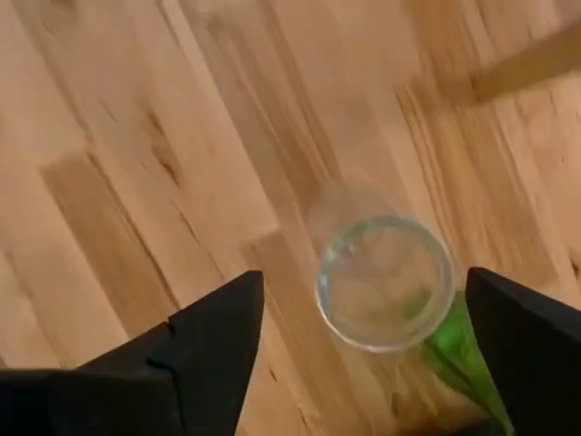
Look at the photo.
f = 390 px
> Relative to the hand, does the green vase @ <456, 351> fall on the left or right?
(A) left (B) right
B
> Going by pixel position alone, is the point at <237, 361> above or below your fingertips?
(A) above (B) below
B
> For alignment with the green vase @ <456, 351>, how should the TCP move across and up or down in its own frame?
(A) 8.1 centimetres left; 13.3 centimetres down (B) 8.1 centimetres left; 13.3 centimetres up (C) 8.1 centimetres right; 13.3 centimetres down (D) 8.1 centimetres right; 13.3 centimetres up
C
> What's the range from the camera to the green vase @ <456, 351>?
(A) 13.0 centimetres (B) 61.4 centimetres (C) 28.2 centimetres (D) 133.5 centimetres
C
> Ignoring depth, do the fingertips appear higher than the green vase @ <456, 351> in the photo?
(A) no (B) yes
B
